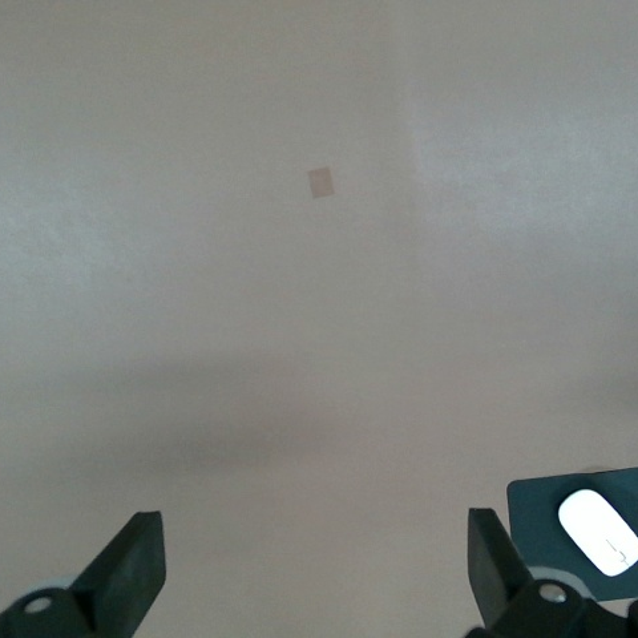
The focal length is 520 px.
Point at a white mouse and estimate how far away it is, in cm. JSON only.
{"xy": [596, 528], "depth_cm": 57.4}
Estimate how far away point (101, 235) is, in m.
0.556
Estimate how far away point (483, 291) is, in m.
0.561
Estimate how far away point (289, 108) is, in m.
0.537
